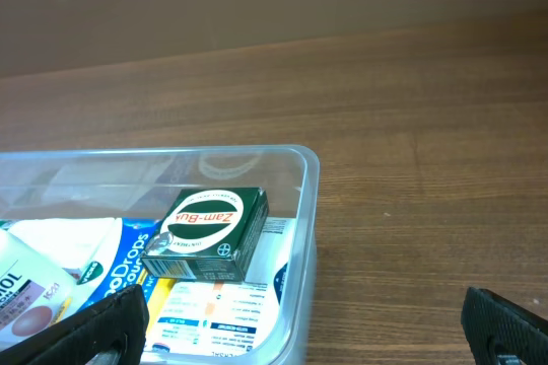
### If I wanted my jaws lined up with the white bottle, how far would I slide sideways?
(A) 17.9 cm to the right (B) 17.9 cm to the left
B

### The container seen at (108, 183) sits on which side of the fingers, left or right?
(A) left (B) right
A

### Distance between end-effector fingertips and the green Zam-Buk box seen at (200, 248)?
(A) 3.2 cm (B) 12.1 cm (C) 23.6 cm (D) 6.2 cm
B

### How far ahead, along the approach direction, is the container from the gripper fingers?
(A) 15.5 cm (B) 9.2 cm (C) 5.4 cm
A

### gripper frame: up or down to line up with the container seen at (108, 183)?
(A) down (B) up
A

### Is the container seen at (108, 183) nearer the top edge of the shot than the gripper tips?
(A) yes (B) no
A

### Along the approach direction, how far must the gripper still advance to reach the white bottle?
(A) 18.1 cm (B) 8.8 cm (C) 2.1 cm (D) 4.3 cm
B

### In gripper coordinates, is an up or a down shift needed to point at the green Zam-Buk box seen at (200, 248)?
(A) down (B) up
A

